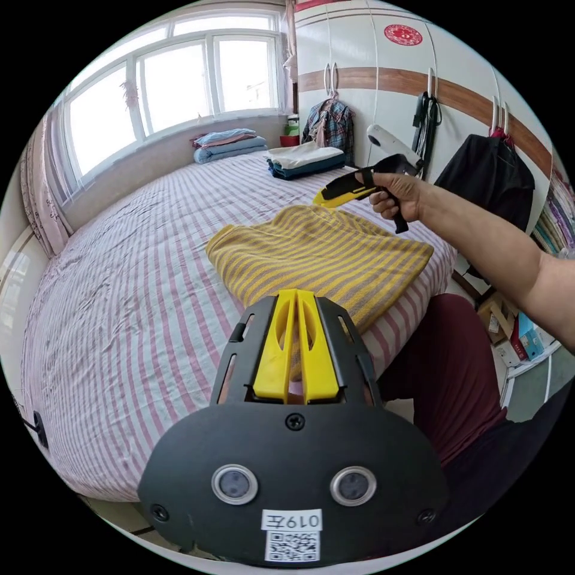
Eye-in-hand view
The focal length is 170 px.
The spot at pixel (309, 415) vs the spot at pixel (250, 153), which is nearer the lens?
Looks like the spot at pixel (309, 415).
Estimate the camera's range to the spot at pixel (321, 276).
9.6 inches from the camera.
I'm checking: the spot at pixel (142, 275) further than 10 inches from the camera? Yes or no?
Yes
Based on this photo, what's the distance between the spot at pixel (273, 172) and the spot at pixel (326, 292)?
Close to 31.9 inches.
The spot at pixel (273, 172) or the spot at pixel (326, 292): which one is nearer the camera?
The spot at pixel (326, 292).
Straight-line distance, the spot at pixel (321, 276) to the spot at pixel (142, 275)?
roughly 19.1 inches
